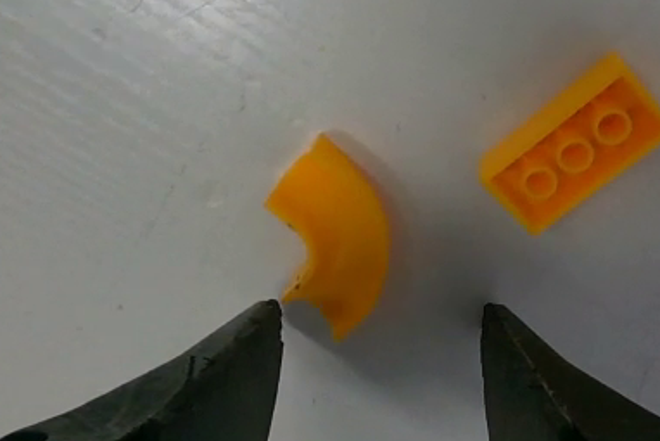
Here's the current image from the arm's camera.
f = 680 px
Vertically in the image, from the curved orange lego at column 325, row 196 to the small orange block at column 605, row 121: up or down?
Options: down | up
up
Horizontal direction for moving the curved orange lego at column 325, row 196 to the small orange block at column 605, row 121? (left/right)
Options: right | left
right
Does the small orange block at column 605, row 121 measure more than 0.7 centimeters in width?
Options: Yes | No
Yes
